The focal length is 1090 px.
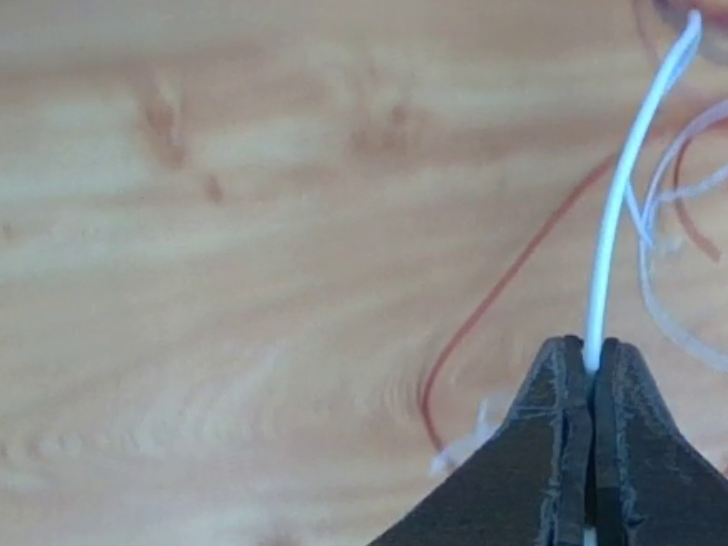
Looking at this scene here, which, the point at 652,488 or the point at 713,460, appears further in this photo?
the point at 713,460

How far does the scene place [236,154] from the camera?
0.452m

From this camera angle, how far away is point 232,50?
1.495 feet

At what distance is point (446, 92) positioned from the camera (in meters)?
0.453

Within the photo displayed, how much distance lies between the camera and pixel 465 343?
1.456 ft

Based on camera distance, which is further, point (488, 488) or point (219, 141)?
point (219, 141)

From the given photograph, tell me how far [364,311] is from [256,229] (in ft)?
0.176

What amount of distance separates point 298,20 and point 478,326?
14.5cm

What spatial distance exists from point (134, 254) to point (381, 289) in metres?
0.095

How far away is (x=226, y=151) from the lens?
45.2cm

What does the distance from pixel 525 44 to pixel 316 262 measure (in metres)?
0.126

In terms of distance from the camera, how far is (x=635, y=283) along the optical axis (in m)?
0.445

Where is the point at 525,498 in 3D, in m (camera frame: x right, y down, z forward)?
(0.013, 0.019, 0.090)

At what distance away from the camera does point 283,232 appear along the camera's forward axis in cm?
44.9

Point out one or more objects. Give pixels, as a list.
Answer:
- white cable (626,161)

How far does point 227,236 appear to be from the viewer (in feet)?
1.472

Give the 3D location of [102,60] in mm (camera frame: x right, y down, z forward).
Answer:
(-100, -84, 456)
